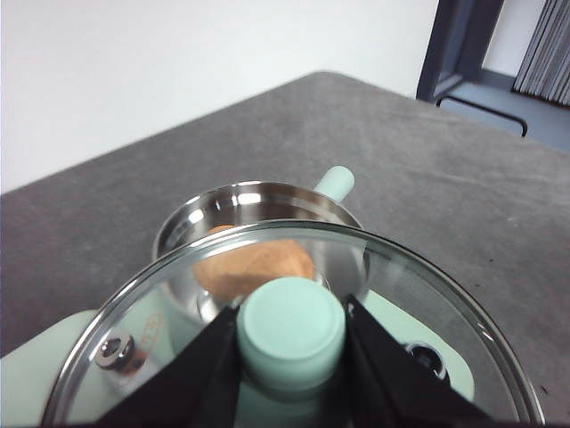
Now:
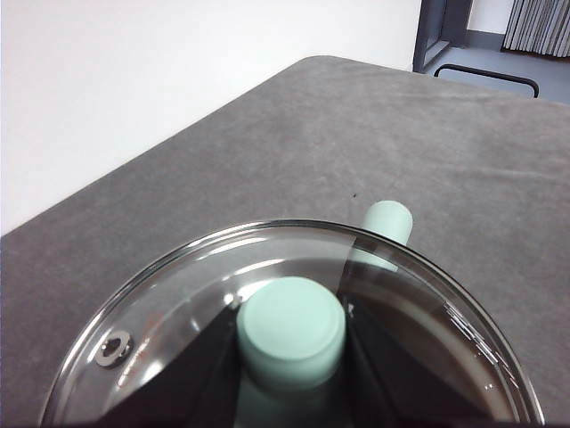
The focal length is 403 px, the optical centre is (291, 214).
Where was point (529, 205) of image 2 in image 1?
[462, 201]
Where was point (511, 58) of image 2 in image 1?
[518, 99]
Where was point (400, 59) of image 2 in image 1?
[406, 85]
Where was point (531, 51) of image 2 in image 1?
[539, 95]
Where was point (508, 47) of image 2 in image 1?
[518, 89]
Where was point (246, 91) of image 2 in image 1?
[262, 91]
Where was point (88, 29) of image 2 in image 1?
[150, 26]
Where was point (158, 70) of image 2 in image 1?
[196, 64]
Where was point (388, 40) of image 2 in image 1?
[394, 67]
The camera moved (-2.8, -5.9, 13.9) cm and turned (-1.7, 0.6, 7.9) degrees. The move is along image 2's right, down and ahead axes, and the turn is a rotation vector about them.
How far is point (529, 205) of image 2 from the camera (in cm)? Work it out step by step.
Match in image 1: (462, 201)
Lens distortion: small
With the camera's turn undone = (462, 201) rotated by (1.7, -0.6, -7.9) degrees = (453, 166)
Parallax in x = 453 - 529 = -76 px
Pixels from centre = 453 - 291 = 162 px
Depth = (focal length × move right - pixels from centre × move ahead) / parallax = (403 × (-2.8) - 162 × 13.9) / (-76) = (-1128.4 - 2251.8) / (-76) = -3380.2 / (-76) = 44.5 cm
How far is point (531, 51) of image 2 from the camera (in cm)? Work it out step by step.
Match in image 1: (539, 95)
Lens distortion: small
With the camera's turn undone = (539, 95) rotated by (1.7, -0.6, -7.9) degrees = (516, 50)
Parallax in x = 516 - 531 = -15 px
Pixels from centre = 516 - 291 = 225 px
Depth = (focal length × move right - pixels from centre × move ahead) / parallax = (403 × (-2.8) - 225 × 13.9) / (-15) = (-1128.4 - 3127.5) / (-15) = -4255.9 / (-15) = 283.7 cm
